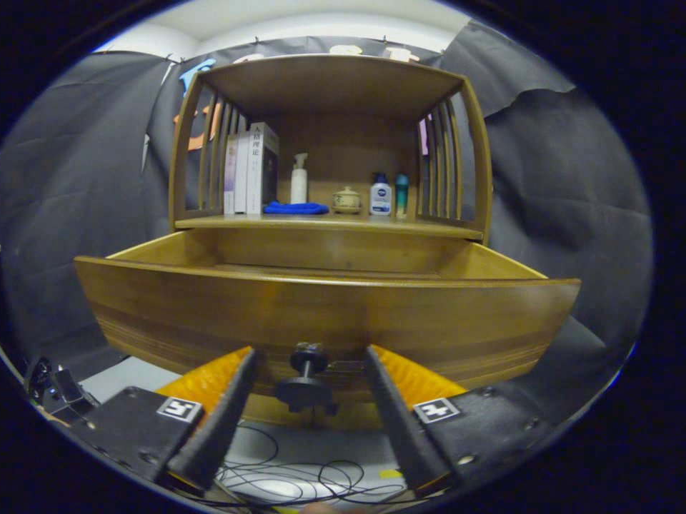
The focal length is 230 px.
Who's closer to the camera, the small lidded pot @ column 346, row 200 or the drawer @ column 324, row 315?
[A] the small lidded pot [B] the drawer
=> [B] the drawer
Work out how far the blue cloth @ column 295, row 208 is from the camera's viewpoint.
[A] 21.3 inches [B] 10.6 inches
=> [A] 21.3 inches
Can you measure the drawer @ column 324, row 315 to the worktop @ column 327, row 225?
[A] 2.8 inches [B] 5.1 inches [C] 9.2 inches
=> [C] 9.2 inches
